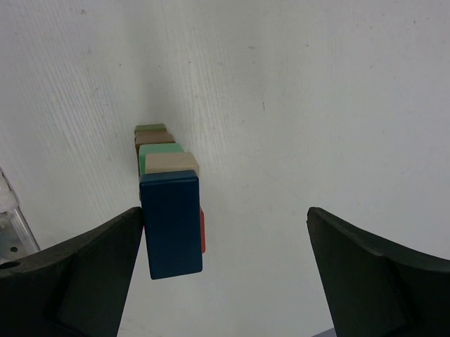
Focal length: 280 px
Query: Right or left: which direction should I push the green block @ x=148, y=149 to widen its gap from the photo's centre line?
Result: Left.
Query: The green block @ x=148, y=149 sits toward which compass direction, east or west, if this photo was taken with the camera level and looking south?
Result: East.
